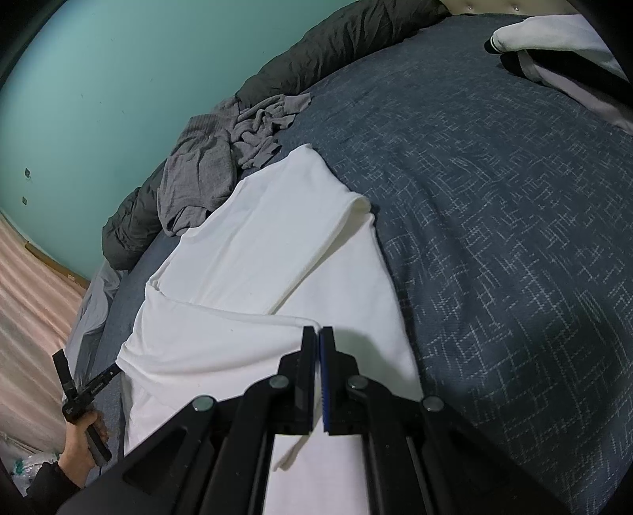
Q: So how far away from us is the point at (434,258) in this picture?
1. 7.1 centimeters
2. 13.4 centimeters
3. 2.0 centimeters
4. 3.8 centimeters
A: 2
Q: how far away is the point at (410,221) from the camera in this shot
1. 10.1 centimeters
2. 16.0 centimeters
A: 2
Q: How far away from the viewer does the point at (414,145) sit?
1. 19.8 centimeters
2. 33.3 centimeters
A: 1
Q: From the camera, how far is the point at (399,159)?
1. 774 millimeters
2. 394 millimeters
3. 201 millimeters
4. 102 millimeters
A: 3
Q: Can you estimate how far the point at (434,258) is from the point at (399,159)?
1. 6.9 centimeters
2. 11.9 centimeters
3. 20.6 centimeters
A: 2
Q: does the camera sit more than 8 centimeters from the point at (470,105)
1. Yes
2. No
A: 1
